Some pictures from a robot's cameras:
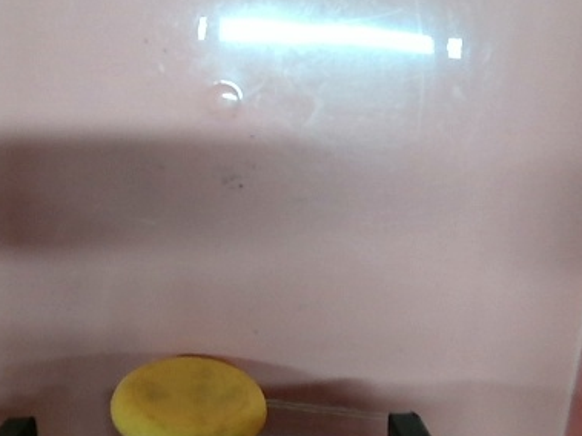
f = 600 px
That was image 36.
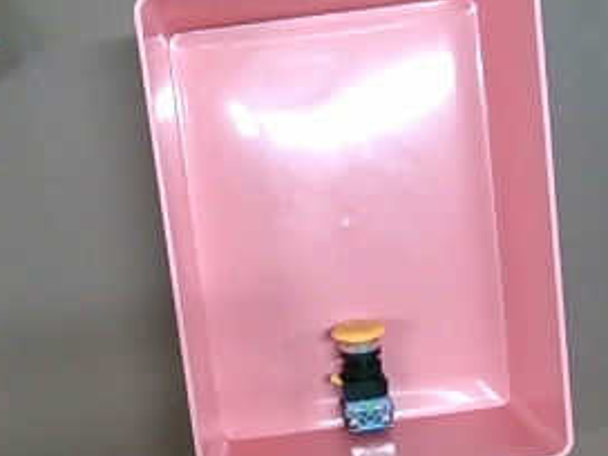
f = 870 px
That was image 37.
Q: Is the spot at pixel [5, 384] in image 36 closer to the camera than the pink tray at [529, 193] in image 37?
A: yes
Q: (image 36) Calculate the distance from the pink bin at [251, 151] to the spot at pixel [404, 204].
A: 1.8 inches
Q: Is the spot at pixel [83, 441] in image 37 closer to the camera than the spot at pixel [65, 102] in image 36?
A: no
